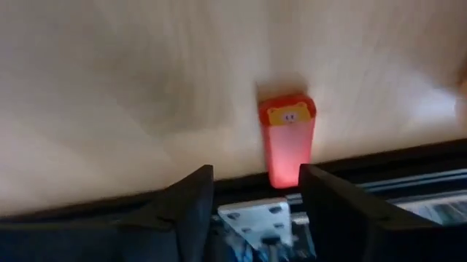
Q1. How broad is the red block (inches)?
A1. Around 1 inch.

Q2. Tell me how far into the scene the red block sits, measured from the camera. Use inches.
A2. Around 4 inches.

